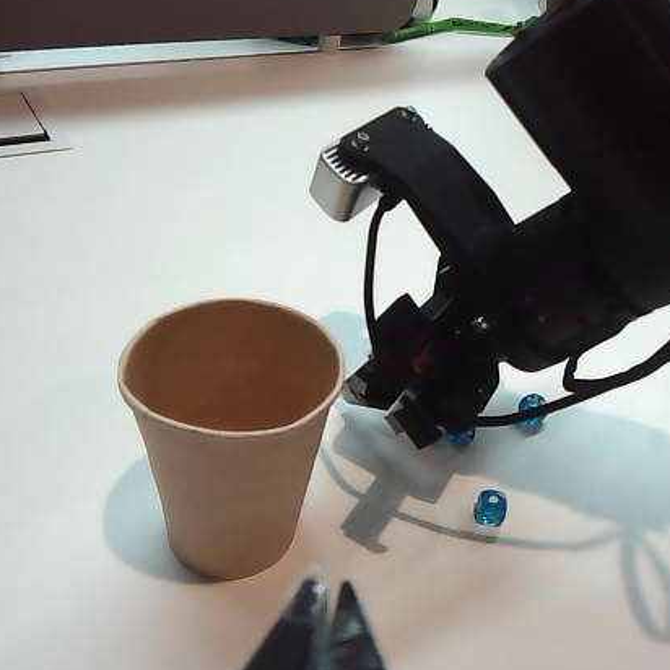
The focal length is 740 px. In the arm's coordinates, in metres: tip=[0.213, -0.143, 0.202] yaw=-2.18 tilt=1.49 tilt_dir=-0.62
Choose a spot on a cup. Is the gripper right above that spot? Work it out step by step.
Cup: pixel (228, 382)
Where the gripper would land: below the picture
Offset right in the picture ≈ -0.052 m
Offset up in the picture ≈ 0.178 m
Picture right, in the arm's axes = (cos(yaw), sin(yaw)) = (cos(-2.18), sin(-2.18)) = (-0.572, -0.820)
Picture up, in the arm's axes = (-sin(yaw), cos(yaw)) = (0.820, -0.572)
Move = offset right × picture right + offset up × picture up = -0.052 × (-0.572, -0.820) + 0.178 × (0.820, -0.572) = (0.176, -0.059) m
Target = tip + move = (0.213, -0.143) + (0.176, -0.059) = (0.389, -0.202) m
Distance to move = √(0.176² + (-0.059)²) = 0.186 m
Lined up (within 0.02 m)? 0.186 ≥ 0.02, so no
